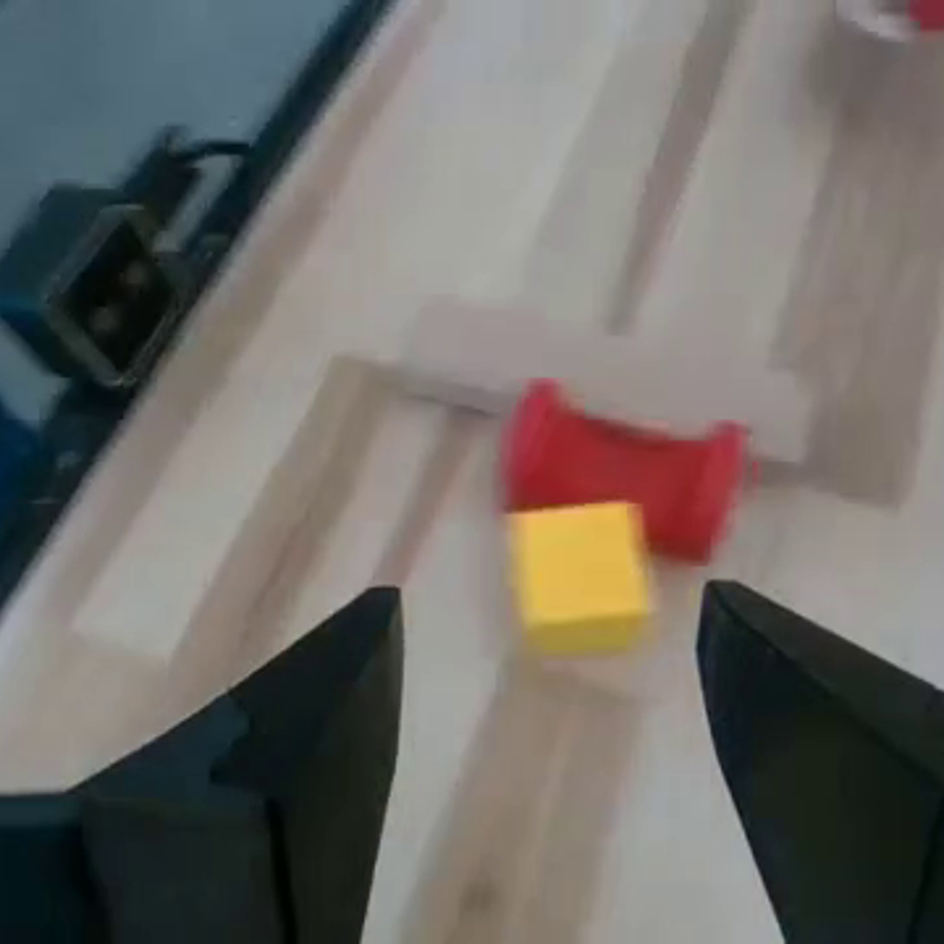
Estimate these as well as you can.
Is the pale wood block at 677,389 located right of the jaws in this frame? yep
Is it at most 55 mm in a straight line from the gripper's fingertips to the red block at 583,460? nope
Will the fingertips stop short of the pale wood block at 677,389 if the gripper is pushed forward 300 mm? nope
